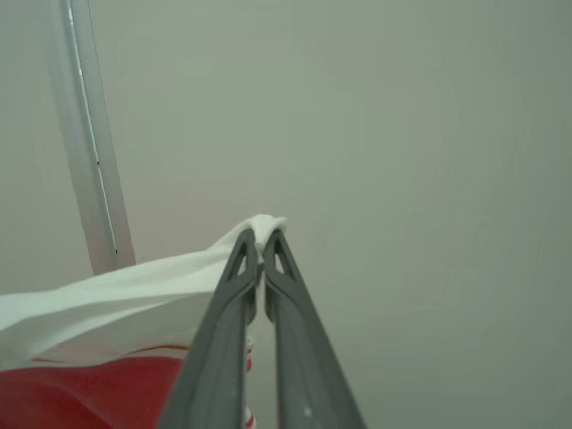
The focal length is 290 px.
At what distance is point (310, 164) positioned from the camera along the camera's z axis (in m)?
0.469

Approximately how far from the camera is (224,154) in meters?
0.459

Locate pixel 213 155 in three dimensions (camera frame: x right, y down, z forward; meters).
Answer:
(-0.116, -0.093, 0.458)

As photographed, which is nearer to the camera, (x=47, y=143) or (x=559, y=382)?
(x=47, y=143)

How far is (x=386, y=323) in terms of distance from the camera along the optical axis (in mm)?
498

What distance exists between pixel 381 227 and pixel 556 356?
37.0 centimetres

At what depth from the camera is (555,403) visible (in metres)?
0.528

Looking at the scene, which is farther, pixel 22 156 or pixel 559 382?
pixel 559 382

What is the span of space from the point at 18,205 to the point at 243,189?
391mm

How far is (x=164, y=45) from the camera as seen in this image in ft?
1.427

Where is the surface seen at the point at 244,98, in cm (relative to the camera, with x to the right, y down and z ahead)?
(-6.5, -18.2, 45.2)

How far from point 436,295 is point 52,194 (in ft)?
2.147

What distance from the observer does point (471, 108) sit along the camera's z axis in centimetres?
47.8

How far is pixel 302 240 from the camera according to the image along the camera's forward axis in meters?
0.477

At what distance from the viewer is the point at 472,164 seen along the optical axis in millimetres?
484

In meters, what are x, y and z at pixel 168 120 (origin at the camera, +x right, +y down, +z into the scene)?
(-0.187, -0.149, 0.447)

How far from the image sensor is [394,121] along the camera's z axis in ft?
1.546

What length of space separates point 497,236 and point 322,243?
274 millimetres

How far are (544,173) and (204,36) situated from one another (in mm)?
571

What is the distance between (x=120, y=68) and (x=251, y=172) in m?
0.268
